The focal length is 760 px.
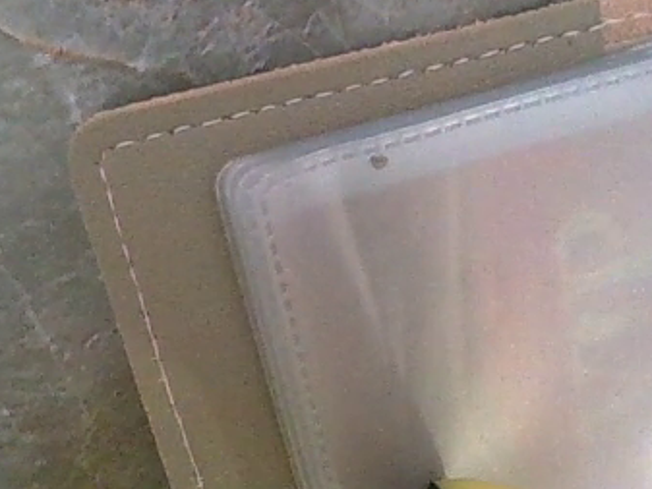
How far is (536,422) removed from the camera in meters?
0.094

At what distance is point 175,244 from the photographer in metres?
0.088

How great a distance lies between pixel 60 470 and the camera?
0.095 m

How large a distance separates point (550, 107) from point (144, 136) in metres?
0.045

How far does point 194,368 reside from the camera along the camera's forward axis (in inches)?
3.67

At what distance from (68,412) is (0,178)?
0.098ft

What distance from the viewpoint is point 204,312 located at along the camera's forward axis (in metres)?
0.091

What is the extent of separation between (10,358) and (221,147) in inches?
1.42

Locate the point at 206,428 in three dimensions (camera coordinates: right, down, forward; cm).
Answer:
(-1.5, 2.3, 9.6)

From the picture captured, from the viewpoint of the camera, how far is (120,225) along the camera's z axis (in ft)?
0.284

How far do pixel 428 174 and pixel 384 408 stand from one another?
0.028m

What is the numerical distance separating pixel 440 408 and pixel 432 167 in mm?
29

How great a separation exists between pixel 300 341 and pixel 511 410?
0.089ft

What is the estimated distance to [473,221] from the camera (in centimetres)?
8.5

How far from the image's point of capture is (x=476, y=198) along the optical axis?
0.278 feet

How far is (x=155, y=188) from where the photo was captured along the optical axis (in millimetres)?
86

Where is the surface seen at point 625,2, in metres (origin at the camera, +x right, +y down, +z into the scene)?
(0.034, -0.028, 0.088)

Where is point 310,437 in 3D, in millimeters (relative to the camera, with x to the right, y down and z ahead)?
(-2, 23, 92)
